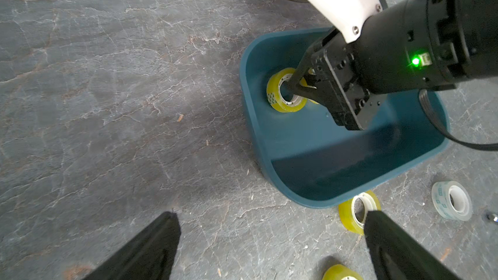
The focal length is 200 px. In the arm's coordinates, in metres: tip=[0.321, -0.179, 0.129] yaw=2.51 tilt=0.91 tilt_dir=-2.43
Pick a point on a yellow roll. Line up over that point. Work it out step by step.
Yellow roll: pixel (339, 275)
Spot straight below the gripper: (236, 212)
Error right in the image: about 0.103 m
Error up in the image: about -0.054 m
Image right, in the arm's axes = (cos(yaw), sin(yaw)) = (cos(2.51), sin(2.51)) = (-0.807, 0.590)
Image up, in the arm's axes = (-sin(yaw), cos(yaw)) = (-0.590, -0.807)
Move = error right * image right + error up * image up = 0.103 * (-0.807, 0.590) + (-0.054) * (-0.590, -0.807) = (-0.051, 0.104) m
Goal = tip + move = (0.321, -0.179) + (-0.051, 0.104) = (0.270, -0.075) m
Length of the move = sqrt((-0.051)^2 + 0.104^2) = 0.116 m
Already lined up (within 0.02 m)? 0.116 >= 0.02, so no
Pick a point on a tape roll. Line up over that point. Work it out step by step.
Tape roll: pixel (450, 195)
Spot straight below the gripper: (236, 212)
Error right in the image: about 0.302 m
Error up in the image: about 0.016 m
Image right, in the arm's axes = (cos(yaw), sin(yaw)) = (cos(2.51), sin(2.51)) = (-0.807, 0.590)
Image up, in the arm's axes = (-sin(yaw), cos(yaw)) = (-0.590, -0.807)
Move = error right * image right + error up * image up = 0.302 * (-0.807, 0.590) + 0.016 * (-0.590, -0.807) = (-0.253, 0.165) m
Goal = tip + move = (0.321, -0.179) + (-0.253, 0.165) = (0.068, -0.014) m
Length of the move = sqrt((-0.253)^2 + 0.165^2) = 0.302 m
Already lined up (within 0.02 m)? 0.302 >= 0.02, so no
